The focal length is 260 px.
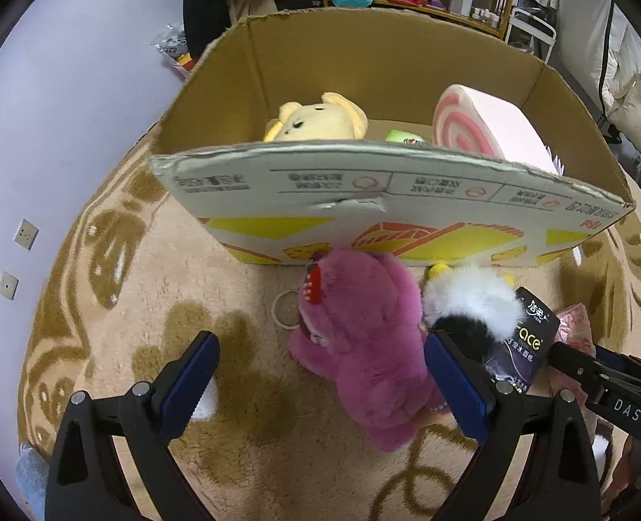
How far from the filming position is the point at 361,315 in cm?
11.2

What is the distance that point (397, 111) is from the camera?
195 mm

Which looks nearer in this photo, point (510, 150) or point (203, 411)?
point (510, 150)

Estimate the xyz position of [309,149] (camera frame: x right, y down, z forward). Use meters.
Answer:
(-0.003, -0.029, 0.063)

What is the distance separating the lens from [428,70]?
0.148 metres

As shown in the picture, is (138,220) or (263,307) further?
(138,220)

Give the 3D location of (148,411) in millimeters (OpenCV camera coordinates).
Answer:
(-51, 45, 54)

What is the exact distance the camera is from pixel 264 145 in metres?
0.063

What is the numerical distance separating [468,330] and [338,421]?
0.292 ft

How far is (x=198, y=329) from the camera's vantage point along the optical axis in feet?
0.509

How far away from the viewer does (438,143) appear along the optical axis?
5.09 inches

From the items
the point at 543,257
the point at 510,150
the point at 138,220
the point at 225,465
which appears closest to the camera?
the point at 510,150

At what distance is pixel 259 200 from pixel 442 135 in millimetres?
107

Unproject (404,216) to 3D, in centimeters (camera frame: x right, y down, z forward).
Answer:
(3.3, -1.7, 9.8)

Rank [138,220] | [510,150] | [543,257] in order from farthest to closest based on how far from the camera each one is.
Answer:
[138,220] → [543,257] → [510,150]

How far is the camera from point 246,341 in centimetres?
15.2

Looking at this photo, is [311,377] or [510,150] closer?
[510,150]

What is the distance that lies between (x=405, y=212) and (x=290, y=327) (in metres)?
0.096

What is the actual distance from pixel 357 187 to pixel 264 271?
0.106 m

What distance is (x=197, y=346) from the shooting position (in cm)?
8.9

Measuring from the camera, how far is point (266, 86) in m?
0.173

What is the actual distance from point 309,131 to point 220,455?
0.682ft

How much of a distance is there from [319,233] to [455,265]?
101 mm
